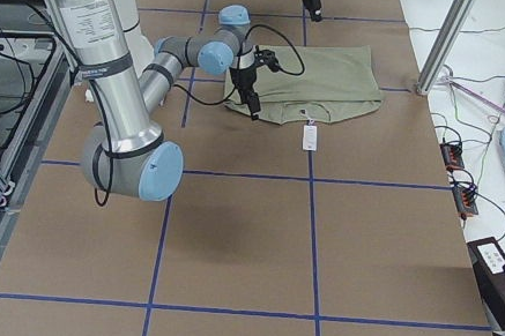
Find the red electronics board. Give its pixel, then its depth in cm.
(451, 152), 137.5 cm
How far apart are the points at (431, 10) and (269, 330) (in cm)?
164.7
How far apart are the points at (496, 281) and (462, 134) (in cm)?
56.6
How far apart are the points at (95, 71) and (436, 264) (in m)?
0.92
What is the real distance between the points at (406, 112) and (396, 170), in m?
0.25
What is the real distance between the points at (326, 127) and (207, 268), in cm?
60.3
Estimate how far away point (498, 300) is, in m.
1.08
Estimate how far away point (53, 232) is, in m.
1.13
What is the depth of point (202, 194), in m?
1.20
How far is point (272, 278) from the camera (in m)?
1.06
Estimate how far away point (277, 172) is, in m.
1.25
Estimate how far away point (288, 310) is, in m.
1.02
